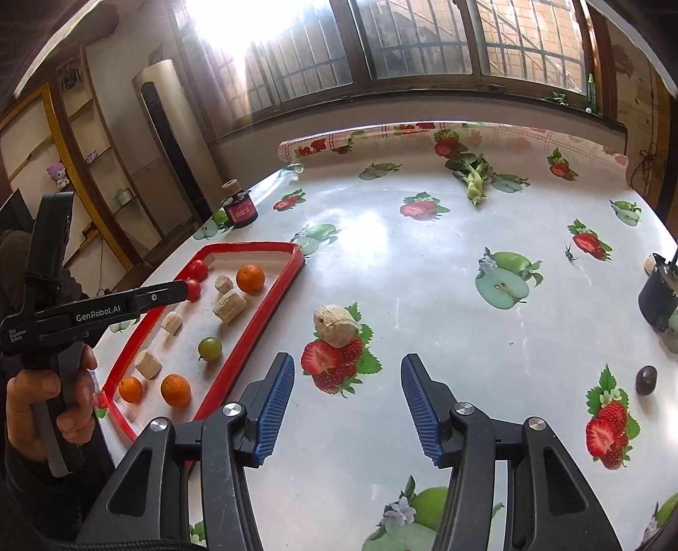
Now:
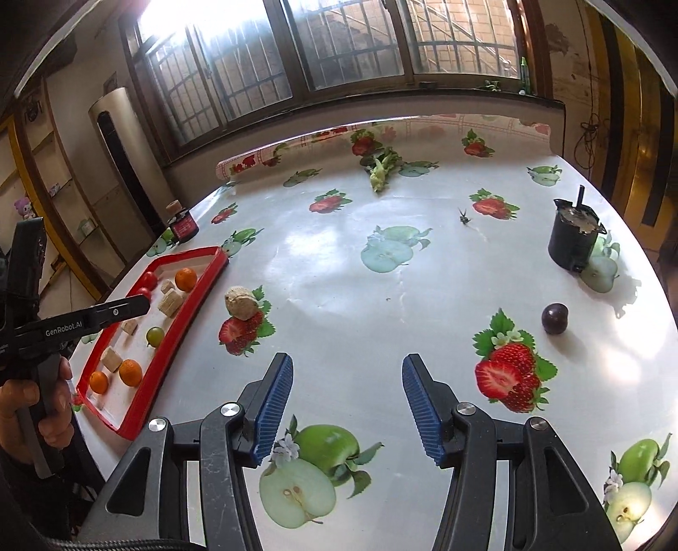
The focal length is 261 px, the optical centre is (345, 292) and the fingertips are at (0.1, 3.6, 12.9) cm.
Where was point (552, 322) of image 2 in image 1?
[644, 384]
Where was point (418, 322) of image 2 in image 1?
[541, 374]
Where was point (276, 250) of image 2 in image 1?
[368, 258]
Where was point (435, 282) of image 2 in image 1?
[553, 328]
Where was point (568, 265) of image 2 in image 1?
[654, 322]
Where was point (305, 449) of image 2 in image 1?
[423, 513]
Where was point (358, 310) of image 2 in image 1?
[479, 353]
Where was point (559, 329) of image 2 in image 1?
[647, 391]
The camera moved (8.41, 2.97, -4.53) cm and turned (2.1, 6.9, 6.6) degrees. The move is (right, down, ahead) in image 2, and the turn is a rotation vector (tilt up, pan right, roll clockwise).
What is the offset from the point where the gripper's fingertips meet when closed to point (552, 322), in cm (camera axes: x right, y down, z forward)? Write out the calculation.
Match in image 1: (644, 384)
Lens distortion: too large to triangulate
Depth ≈ 16.9 cm
Right of the camera ≈ 17.5 cm
Down from the camera ≈ 2.6 cm
Offset = (right, down, depth) − fingertips = (17.5, 2.6, 16.9) − (0.1, 3.6, 12.9) = (17.4, -1.0, 4.0) cm
If I closed now, would that point be between the fingertips? no
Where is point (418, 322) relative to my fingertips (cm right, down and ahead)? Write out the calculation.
Match in image 1: (541, 374)
Lens distortion: too large to triangulate
Depth ≈ 22.6 cm
Right of the camera ≈ 6.5 cm
Down from the camera ≈ 2.7 cm
Offset = (right, down, depth) − fingertips = (6.5, 2.7, 22.6) − (0.1, 3.6, 12.9) = (6.4, -0.9, 9.7) cm
If I closed now, would that point be between the fingertips? no
